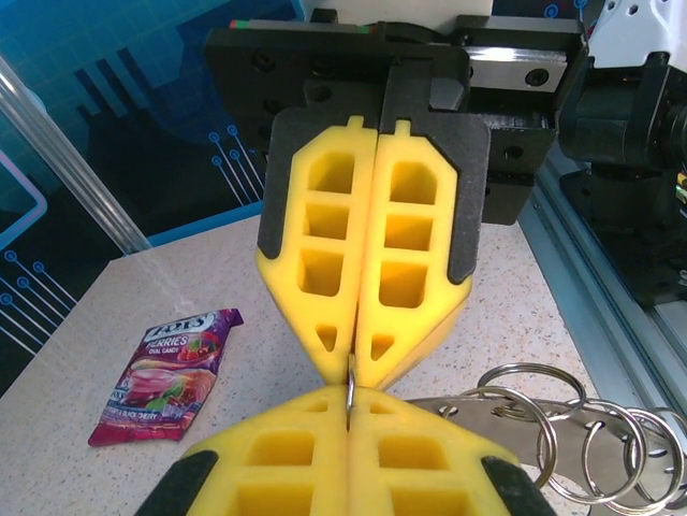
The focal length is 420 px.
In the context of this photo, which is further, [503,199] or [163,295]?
[163,295]

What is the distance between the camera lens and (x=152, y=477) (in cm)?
36.9

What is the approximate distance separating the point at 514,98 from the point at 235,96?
8.2cm

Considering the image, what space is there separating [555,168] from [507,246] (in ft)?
0.491

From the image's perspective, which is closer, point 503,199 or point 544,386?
point 503,199

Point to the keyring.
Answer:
(349, 385)

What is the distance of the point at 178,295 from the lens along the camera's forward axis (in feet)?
1.974

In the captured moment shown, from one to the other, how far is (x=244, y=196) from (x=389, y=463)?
29.12 inches

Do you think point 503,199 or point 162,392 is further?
point 162,392

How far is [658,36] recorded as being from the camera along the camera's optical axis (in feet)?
0.910

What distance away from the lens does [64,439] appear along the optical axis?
1.483 ft

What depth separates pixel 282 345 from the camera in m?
0.439

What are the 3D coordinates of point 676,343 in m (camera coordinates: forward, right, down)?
(0.288, 0.232, 0.060)

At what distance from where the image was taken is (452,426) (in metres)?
0.073

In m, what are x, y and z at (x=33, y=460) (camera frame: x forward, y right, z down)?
(0.444, -0.333, 0.218)

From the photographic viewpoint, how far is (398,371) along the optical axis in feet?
0.316

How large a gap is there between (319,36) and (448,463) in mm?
103

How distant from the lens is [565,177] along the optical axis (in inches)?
18.25
